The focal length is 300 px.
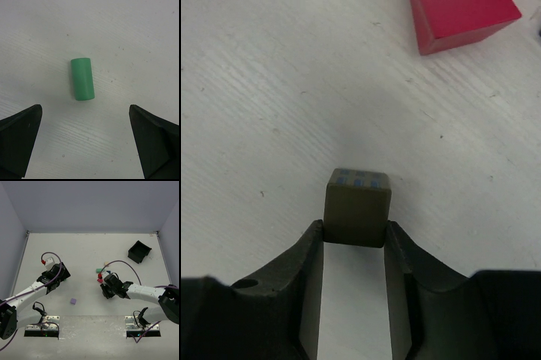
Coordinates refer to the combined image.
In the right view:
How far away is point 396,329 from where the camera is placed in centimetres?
10.6

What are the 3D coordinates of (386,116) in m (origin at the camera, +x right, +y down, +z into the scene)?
(0.012, -0.031, 0.147)

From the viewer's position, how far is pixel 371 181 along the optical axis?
139mm

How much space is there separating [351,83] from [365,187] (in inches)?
2.08

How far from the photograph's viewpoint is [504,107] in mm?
142

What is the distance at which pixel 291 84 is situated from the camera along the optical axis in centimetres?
14.6

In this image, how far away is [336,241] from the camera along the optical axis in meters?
0.137

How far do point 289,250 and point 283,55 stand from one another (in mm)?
95

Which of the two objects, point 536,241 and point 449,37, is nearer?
point 449,37

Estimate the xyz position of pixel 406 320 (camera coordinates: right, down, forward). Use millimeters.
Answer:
(13, 40, 83)

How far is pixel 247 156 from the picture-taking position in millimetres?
157

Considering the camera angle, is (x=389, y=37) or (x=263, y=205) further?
(x=263, y=205)

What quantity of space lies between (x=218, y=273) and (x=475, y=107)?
17.4 centimetres

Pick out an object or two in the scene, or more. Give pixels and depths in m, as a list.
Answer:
- small block (357,202): 0.131 m

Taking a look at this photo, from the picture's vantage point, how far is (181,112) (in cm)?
15.3

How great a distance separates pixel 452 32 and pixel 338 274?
5.36 inches

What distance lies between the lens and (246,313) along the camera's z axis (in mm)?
48
